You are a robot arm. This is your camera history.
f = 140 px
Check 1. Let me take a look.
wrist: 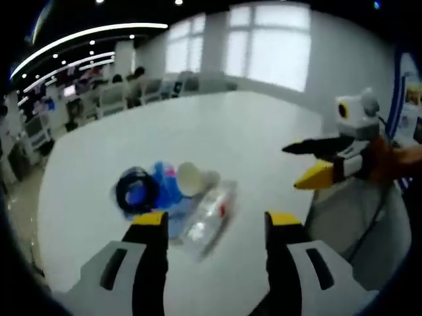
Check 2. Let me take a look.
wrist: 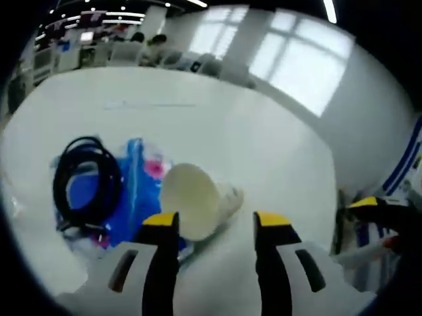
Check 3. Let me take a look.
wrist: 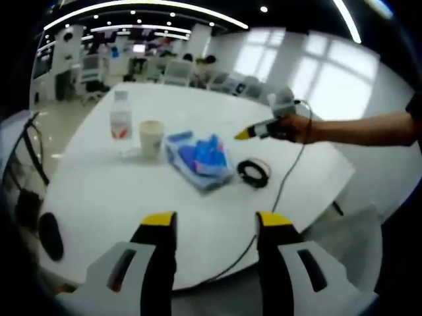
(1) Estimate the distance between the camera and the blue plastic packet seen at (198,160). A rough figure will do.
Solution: 357 mm.
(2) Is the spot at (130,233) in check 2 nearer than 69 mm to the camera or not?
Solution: No.
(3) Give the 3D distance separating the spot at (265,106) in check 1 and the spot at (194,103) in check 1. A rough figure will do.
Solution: 635 mm.
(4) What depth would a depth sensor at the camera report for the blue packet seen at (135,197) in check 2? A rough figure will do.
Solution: 104 mm.
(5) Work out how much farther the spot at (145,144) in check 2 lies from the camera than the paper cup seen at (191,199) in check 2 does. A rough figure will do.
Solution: 114 mm.
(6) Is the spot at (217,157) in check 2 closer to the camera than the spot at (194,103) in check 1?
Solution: Yes.
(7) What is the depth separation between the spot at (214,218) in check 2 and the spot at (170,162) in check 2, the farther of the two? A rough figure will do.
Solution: 116 mm.
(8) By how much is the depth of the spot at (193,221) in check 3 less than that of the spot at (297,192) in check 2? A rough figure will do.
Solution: 41 mm.
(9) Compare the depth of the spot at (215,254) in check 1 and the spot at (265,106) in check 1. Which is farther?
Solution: The spot at (265,106) in check 1.
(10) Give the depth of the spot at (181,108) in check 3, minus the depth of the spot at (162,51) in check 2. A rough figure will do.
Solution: -1050 mm.
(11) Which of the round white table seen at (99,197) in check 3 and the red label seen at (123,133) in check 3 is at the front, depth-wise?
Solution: The round white table.
